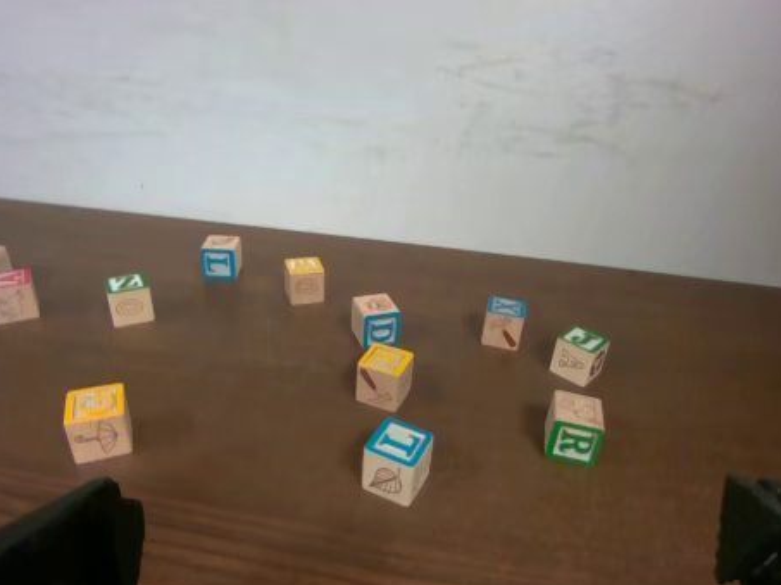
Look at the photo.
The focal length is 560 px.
Along the gripper's pointing direction, would the green-bordered cube located at column 574, row 415 lie beyond a 40 centimeters advance? (Y/N)
Answer:
N
Should the end effector go left or right so it's aligned with the green-bordered cube located at column 574, row 415?
Answer:
right
